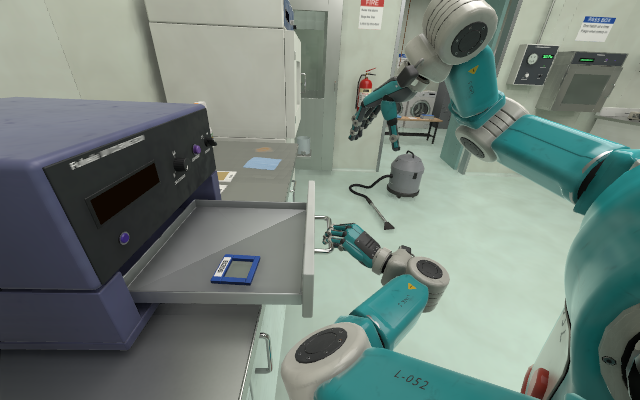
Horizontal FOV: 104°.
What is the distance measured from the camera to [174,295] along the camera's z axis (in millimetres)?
392

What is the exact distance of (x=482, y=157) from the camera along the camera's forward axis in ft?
1.36

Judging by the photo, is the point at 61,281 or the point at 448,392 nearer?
the point at 448,392

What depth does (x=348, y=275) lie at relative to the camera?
1696mm

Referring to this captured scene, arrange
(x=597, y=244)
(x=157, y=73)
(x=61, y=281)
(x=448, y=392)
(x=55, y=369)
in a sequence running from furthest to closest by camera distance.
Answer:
(x=157, y=73) > (x=55, y=369) > (x=61, y=281) > (x=597, y=244) > (x=448, y=392)

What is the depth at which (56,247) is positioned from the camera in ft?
0.90

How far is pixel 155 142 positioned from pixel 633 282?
1.709ft

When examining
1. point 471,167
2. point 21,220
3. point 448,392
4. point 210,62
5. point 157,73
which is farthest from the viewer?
point 471,167

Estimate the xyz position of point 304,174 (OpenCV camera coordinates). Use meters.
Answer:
(-0.202, -0.332, 3.255)

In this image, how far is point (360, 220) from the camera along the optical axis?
231.9cm

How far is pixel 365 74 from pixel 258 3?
184.3 centimetres

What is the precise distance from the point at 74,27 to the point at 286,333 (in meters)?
1.56

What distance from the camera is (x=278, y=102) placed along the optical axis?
1406mm

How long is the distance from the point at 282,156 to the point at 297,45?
0.77m

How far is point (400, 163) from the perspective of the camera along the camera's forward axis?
101.90 inches

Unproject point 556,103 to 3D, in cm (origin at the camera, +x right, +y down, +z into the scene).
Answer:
(269.7, -110.1, 285.1)

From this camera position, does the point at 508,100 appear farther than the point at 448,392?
Yes

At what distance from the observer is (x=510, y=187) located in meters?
3.14

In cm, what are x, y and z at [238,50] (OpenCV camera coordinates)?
(-41.9, -76.9, 128.6)

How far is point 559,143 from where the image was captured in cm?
30.7

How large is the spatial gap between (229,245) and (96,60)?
1.08 meters

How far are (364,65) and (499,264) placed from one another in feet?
7.81

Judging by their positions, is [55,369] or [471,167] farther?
[471,167]
